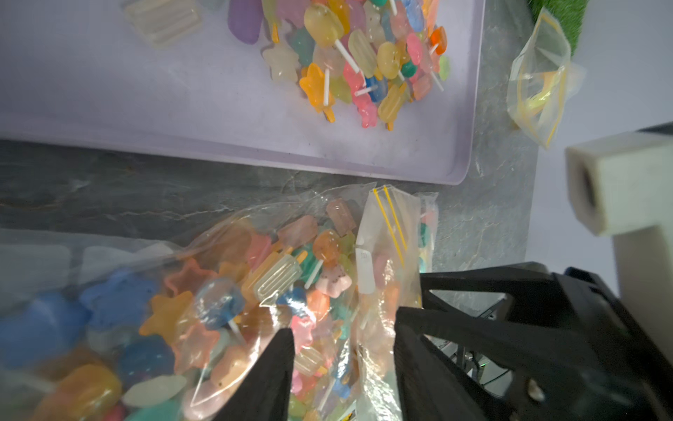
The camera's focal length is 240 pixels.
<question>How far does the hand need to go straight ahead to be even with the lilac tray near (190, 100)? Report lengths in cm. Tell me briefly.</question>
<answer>5.7 cm forward.</answer>
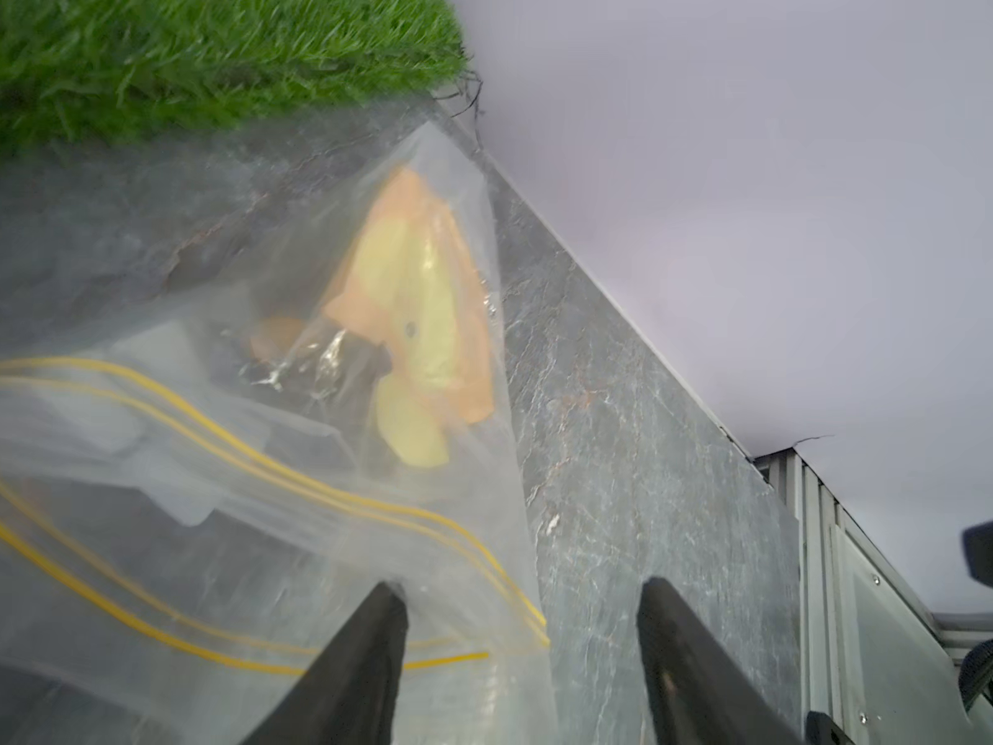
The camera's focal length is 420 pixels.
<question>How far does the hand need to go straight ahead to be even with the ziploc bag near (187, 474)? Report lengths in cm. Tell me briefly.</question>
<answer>5.2 cm forward.</answer>
